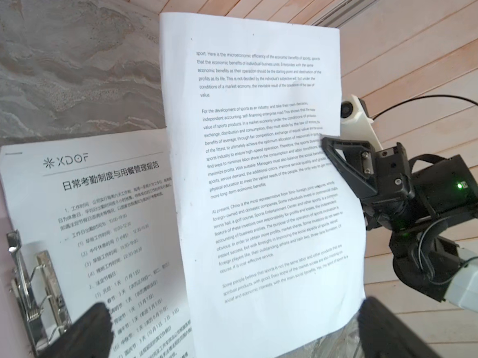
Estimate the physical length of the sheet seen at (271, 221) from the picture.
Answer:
28.9 cm.
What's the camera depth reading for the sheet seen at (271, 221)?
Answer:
25.8 cm.
